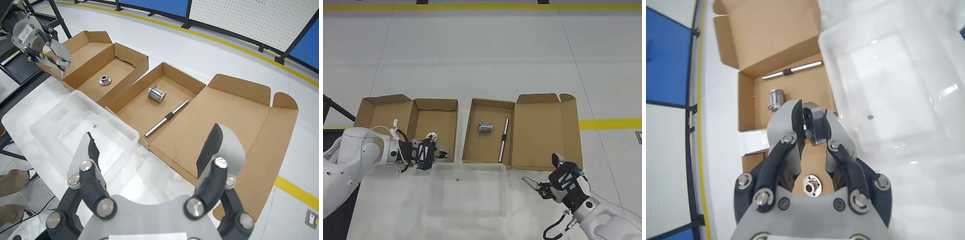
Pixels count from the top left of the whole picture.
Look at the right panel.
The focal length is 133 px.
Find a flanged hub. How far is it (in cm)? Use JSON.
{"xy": [811, 185], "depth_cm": 33.1}
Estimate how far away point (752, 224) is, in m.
0.052
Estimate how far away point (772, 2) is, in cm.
37.6
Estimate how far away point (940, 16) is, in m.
0.261
